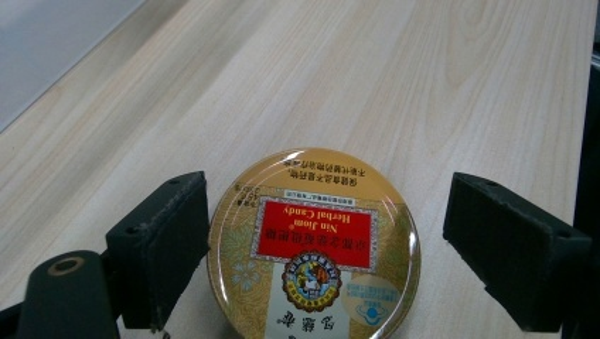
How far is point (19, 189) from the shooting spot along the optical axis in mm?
123

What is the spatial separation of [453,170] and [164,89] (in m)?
0.142

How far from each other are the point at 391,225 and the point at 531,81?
13.4 centimetres

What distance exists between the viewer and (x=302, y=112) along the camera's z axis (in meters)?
0.148

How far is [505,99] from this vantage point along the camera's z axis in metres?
0.162

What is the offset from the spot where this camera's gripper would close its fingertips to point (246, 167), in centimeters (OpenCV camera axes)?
(-3.3, -0.8, 2.1)

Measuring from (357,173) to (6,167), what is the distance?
143 mm

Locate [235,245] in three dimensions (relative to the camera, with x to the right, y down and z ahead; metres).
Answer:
(-0.021, 0.024, 0.098)

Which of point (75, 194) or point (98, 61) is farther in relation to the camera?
point (98, 61)

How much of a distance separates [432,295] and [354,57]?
0.121 metres

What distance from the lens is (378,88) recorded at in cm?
15.8

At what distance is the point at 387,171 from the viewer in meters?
0.140

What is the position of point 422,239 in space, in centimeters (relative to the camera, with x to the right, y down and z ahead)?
(5.1, 2.9, 12.9)

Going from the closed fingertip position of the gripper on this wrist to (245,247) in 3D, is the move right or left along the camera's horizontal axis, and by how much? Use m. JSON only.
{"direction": "left", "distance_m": 0.027}

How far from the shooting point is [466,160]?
0.146 metres

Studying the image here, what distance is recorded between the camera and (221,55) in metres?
0.157

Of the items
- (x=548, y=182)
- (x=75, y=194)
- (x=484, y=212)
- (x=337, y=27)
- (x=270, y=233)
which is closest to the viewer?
(x=484, y=212)

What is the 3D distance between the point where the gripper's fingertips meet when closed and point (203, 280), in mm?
58

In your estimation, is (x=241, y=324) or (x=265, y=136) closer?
(x=241, y=324)

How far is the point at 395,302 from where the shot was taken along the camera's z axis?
0.095 metres

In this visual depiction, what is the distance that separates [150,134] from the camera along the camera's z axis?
137mm

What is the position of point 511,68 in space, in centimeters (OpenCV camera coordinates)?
(11.9, -5.7, 17.1)

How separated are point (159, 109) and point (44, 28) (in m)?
0.078

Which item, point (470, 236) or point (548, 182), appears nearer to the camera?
point (470, 236)

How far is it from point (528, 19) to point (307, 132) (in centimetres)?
16.2

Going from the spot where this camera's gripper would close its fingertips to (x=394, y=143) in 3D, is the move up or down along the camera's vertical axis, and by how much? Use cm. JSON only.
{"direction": "up", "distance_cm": 2.0}

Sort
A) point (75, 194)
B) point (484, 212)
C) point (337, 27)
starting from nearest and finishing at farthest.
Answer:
point (484, 212)
point (75, 194)
point (337, 27)
